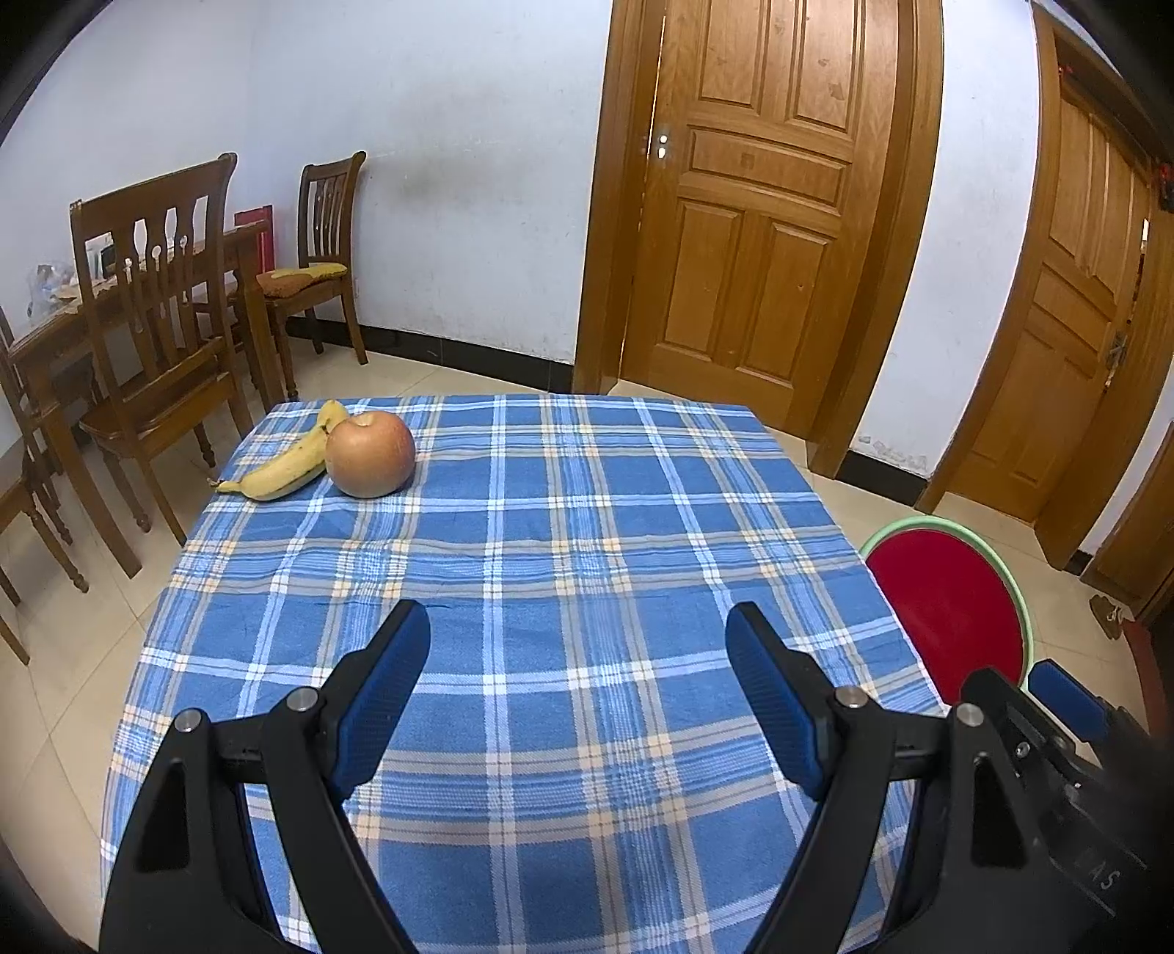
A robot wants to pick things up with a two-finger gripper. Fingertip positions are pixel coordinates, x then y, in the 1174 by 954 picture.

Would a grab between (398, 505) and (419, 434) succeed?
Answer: No

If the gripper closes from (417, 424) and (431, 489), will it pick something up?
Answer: No

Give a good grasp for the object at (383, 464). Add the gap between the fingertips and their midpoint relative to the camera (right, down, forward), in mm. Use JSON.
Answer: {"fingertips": [[319, 464], [428, 446]], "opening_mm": 89, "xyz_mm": [-162, -23, 324]}

